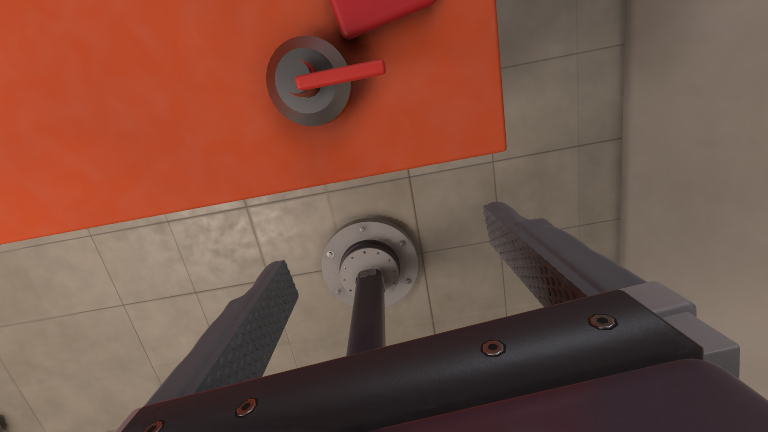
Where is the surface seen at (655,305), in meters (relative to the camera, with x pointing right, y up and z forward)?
(0.061, -0.020, 0.075)

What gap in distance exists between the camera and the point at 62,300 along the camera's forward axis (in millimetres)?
1320

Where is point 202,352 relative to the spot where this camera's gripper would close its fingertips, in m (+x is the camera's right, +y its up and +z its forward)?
(-0.063, -0.026, -0.071)

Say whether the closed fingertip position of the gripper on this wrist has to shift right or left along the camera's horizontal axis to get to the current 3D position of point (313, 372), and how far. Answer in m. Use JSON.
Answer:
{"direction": "left", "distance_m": 0.017}

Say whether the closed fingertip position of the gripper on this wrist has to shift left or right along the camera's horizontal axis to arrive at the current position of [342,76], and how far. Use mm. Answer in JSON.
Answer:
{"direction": "left", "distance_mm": 42}

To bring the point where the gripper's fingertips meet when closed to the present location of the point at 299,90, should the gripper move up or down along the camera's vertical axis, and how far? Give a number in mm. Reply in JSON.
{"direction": "up", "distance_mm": 145}

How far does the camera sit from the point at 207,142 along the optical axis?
448mm

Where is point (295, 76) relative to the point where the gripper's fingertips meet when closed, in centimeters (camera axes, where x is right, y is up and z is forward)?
(-8.9, 15.7, 14.5)

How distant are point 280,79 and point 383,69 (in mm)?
102

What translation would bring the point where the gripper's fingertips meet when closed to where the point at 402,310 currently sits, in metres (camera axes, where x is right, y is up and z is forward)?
(0.073, -0.362, 1.166)

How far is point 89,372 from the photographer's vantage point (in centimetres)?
142.1

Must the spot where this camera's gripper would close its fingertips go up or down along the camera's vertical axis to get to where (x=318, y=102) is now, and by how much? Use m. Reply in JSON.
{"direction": "up", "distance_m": 0.152}

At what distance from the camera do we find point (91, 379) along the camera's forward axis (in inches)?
56.35

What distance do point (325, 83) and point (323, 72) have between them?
0.033 ft

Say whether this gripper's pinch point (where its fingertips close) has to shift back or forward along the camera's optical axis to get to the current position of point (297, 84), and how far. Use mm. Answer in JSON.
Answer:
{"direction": "forward", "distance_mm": 144}

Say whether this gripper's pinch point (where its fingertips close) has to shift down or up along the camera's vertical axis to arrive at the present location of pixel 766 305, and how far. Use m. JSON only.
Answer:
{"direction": "down", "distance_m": 0.190}

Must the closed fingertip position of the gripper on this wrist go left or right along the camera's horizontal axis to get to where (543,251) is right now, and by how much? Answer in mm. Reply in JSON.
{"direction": "right", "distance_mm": 53}

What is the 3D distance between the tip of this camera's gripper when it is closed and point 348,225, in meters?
1.026

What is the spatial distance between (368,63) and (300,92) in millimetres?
73

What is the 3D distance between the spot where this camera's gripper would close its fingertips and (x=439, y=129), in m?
0.304
